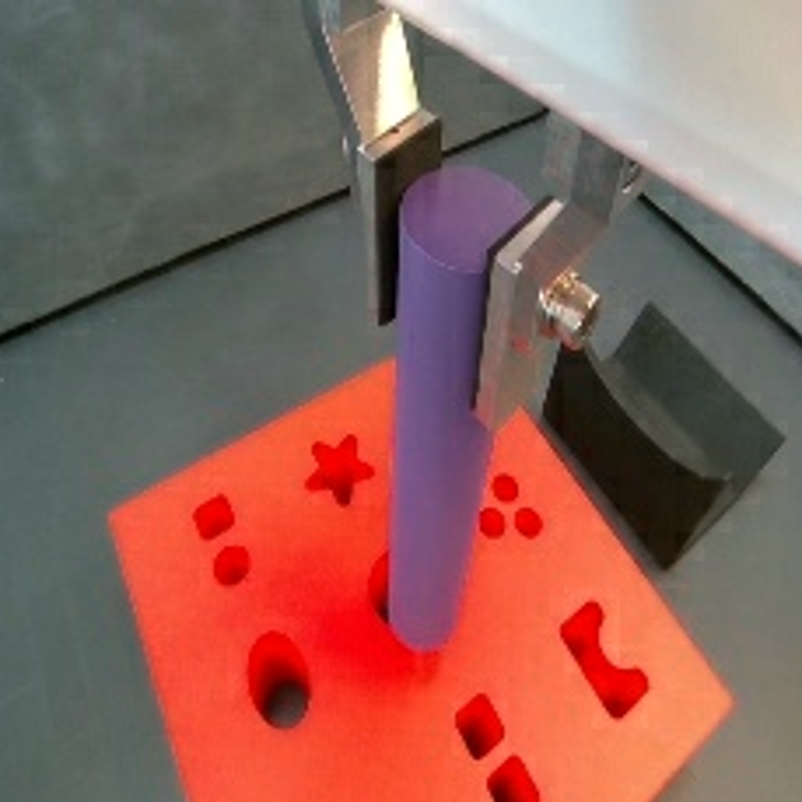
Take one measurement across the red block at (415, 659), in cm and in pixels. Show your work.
Real span ≈ 23.1 cm
Endpoints: (182, 786), (622, 547)
Span in pixels = sqrt((622 - 182)^2 + (786 - 547)^2) = 501 px
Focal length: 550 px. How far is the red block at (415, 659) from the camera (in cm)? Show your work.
Distance from the camera = focal length * real span / span in pixels = 550 * 23.1 / 501 = 25.4 cm
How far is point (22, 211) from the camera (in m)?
0.399
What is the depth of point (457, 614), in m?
0.226
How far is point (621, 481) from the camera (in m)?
0.358
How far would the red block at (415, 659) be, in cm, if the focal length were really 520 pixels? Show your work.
Distance from the camera = focal length * real span / span in pixels = 520 * 23.1 / 501 = 24.0 cm
